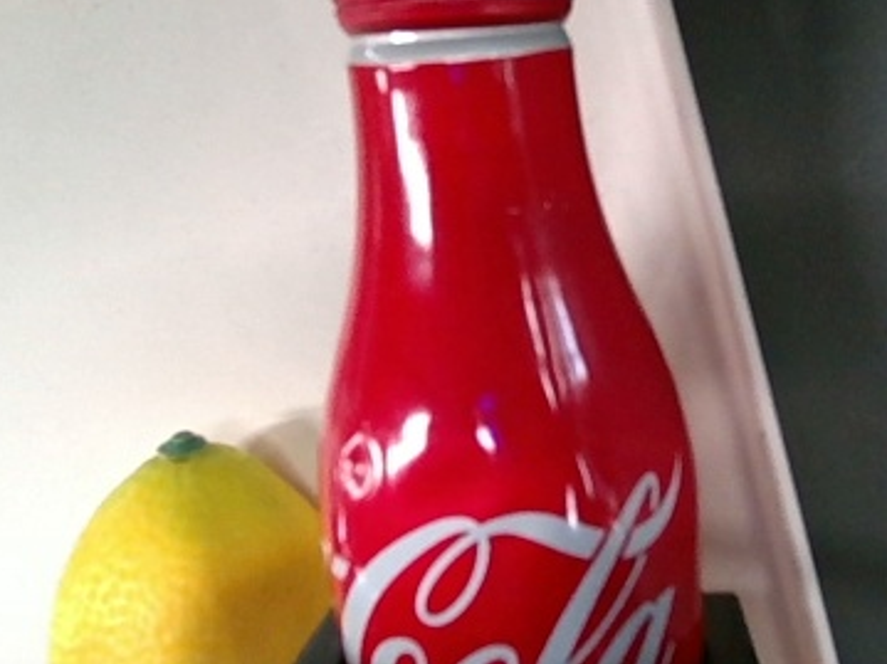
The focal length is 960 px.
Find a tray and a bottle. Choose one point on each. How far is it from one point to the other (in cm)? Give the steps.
Tray: at (67, 132), depth ≈ 20.5 cm
Bottle: at (507, 452), depth ≈ 10.9 cm
Offset across the image ≈ 11.7 cm
Depth offset = 20.5 - 10.9 = 9.6 cm
Total distance = sqrt(offset across the image^2 + depth offset^2) = sqrt(11.7^2 + 9.6^2) = 15.1 cm
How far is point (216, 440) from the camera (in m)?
0.205
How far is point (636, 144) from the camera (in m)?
0.167
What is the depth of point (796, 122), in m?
0.159
